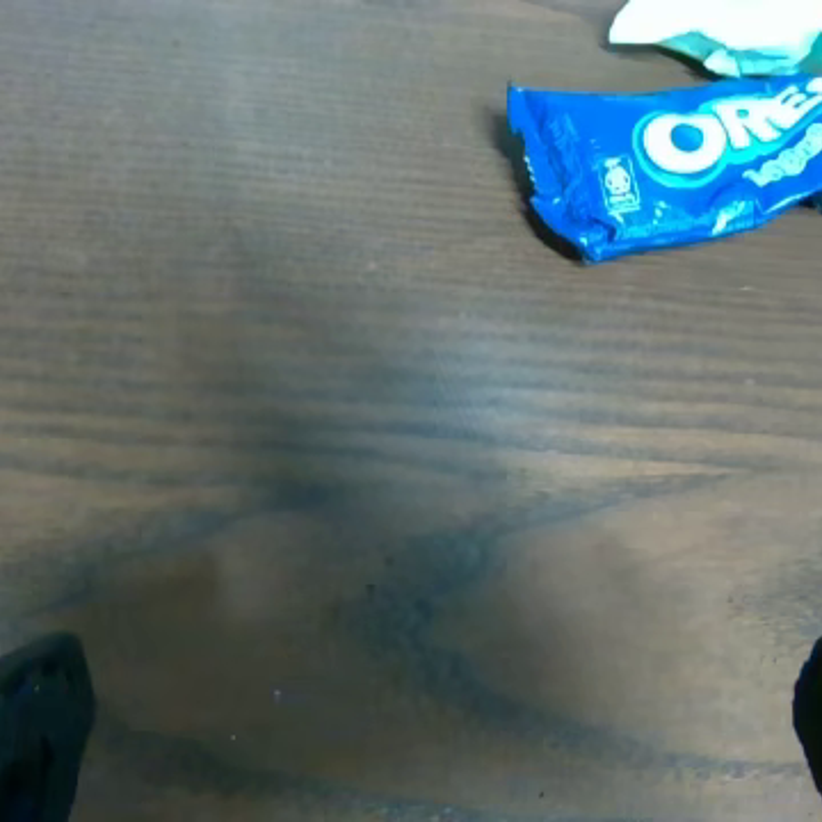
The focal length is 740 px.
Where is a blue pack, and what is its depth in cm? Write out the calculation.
Pixel: (674, 167)
Endpoints: (685, 89), (691, 240)
Apparent span = sqrt((691 - 685)^2 + (240 - 89)^2) = 151 px
True span: about 4.8 cm
Depth = focal length * true span / apparent span = 740 * 4.8 / 151 = 23.5 cm
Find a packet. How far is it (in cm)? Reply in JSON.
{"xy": [750, 37], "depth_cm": 25.4}
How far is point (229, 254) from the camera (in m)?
0.206
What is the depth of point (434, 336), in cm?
20.7
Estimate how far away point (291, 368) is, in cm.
19.5
